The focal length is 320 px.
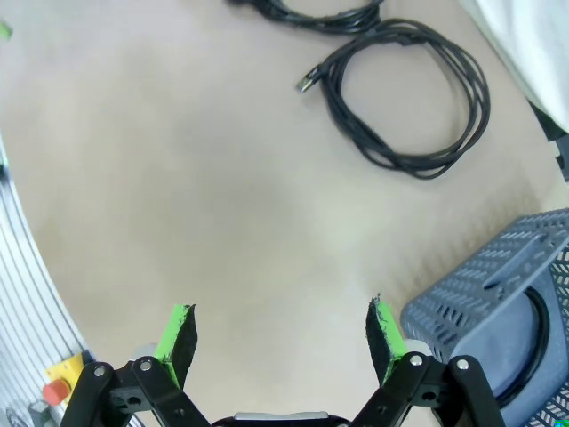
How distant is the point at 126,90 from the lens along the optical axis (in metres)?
0.297

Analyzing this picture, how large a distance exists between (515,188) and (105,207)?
0.446 m

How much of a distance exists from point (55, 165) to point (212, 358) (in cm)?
27.4

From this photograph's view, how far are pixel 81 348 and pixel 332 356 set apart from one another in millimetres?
420

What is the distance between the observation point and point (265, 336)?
29.5 cm

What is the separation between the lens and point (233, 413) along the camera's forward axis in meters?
0.294

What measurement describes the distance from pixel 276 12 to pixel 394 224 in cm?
24.6

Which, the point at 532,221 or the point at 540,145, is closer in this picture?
the point at 532,221

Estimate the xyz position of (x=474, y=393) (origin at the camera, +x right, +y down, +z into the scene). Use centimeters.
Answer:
(5.4, 4.9, 7.1)

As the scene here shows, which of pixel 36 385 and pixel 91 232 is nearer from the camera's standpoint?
pixel 91 232

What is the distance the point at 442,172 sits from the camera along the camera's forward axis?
0.284 metres

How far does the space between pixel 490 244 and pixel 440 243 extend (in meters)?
0.058

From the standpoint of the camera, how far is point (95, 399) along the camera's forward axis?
70 mm

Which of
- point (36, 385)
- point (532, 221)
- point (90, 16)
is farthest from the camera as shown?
point (36, 385)

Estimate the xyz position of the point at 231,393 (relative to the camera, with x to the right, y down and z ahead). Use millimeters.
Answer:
(-54, 177, 294)

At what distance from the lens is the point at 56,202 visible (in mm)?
295

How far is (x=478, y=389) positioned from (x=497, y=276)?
189 millimetres

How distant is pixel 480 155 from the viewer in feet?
0.976

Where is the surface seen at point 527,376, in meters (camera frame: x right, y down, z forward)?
(0.302, 0.194, 0.280)

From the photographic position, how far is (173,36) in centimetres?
29.7

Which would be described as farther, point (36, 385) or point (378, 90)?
point (36, 385)

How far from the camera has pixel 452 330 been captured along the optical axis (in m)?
0.193

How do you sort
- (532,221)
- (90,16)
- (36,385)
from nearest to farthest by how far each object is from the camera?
(532,221)
(90,16)
(36,385)
